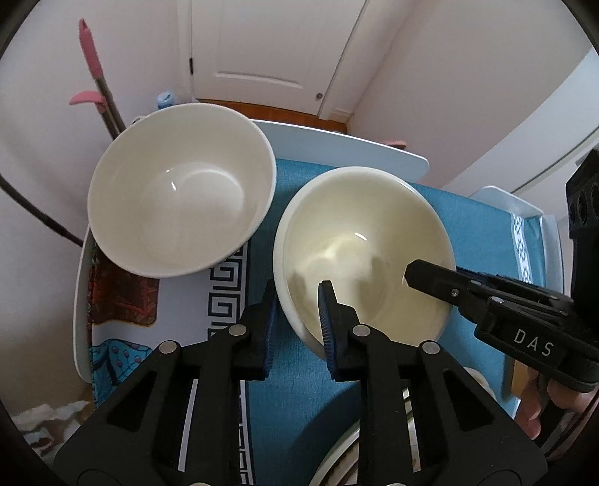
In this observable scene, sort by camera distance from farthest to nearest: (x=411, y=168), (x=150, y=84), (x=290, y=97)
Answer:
1. (x=290, y=97)
2. (x=150, y=84)
3. (x=411, y=168)

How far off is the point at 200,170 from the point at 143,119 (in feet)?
0.186

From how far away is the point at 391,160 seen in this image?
0.179m

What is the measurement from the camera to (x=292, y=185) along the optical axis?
17.0 centimetres

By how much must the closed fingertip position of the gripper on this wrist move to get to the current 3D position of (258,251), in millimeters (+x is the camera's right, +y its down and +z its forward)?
(-26, -23, 17)

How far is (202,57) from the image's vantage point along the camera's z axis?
0.780 meters

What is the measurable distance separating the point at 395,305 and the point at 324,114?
1.226 meters

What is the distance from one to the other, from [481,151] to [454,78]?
226mm

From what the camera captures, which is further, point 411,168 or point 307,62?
point 307,62

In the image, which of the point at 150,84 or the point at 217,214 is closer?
the point at 217,214

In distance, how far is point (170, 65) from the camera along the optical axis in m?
0.701

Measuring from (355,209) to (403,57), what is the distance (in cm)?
86.9

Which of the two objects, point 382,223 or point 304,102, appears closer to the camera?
point 382,223

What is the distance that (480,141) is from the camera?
339 mm

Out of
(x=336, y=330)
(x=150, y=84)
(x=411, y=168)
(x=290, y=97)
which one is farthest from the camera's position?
(x=290, y=97)

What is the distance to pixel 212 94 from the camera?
1.010 meters

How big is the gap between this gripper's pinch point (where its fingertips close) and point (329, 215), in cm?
4.9

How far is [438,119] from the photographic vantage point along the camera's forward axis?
46.0 centimetres

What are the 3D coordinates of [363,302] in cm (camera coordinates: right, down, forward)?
(4.0, 4.3, 13.7)

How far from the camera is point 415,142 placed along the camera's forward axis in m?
0.566

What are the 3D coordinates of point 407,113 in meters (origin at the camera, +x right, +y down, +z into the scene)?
(0.346, -0.388, 0.605)

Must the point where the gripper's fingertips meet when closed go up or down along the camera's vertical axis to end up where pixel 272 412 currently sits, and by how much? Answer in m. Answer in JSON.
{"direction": "down", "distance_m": 0.080}

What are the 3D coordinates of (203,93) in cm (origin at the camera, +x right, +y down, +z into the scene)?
(-52.0, -76.4, 100.1)

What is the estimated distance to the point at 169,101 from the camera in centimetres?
49.2

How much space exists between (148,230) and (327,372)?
0.488 feet

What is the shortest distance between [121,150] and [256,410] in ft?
0.620

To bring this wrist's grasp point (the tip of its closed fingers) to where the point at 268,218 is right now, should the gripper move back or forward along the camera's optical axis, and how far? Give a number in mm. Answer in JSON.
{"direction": "forward", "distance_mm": 27}
